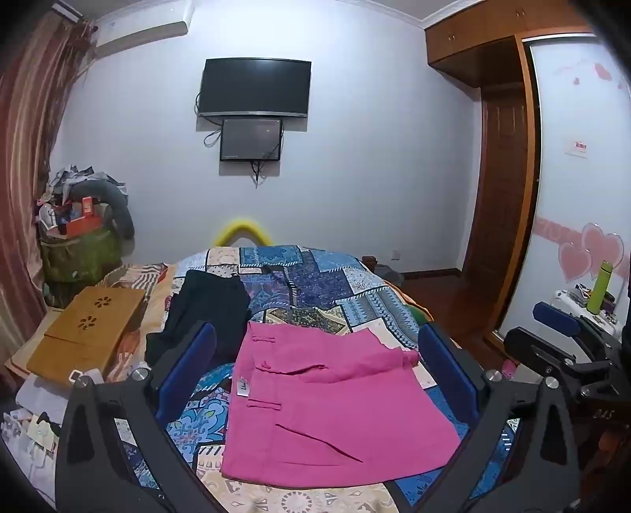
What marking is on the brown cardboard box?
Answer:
It has dark paw-print shapes on it.
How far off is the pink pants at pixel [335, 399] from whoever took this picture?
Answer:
0.32 m.
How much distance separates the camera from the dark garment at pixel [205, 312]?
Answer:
0.55 m.
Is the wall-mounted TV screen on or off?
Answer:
Off
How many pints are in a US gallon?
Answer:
There are 8 pints in a US gallon.
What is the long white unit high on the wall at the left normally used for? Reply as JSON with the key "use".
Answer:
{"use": "cooling or heating the room's air"}
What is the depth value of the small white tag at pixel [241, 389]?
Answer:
0.31 m.
